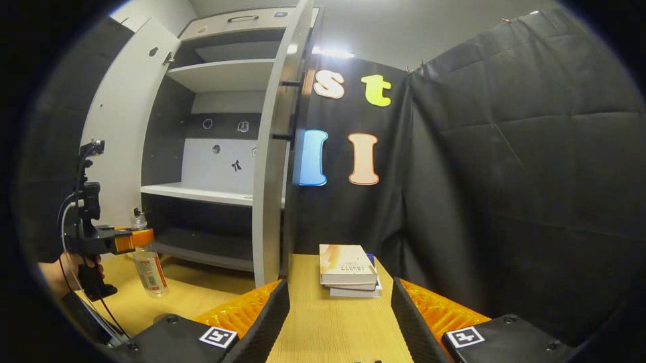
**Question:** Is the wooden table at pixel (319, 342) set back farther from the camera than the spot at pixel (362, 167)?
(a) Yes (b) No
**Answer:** (b)

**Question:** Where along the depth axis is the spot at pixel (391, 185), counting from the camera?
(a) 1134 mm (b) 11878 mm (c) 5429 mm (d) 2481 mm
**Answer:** (a)

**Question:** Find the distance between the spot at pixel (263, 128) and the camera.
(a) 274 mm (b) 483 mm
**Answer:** (a)

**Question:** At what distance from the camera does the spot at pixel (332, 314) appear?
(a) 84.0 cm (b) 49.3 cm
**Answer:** (b)

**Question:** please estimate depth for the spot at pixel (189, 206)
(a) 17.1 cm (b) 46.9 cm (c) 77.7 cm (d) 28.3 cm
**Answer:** (c)

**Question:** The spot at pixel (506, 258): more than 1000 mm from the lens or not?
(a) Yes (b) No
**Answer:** (b)

